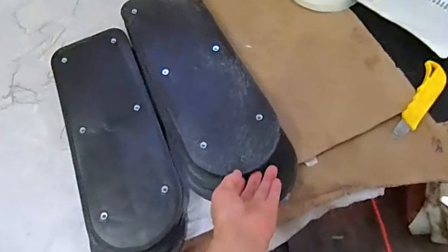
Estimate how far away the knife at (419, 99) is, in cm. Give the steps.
Opposite edges: (434, 61), (398, 138)
Actual size parallel to the image plane ≈ 14.7 cm
Size in pixels = √((434 − 398)² + (138 − 61)²) = 85 px
Focal length ≈ 360 px
Distance from the camera = focal length × actual size ÷ size in pixels = 360 × 14.7 ÷ 85 = 62.3 cm
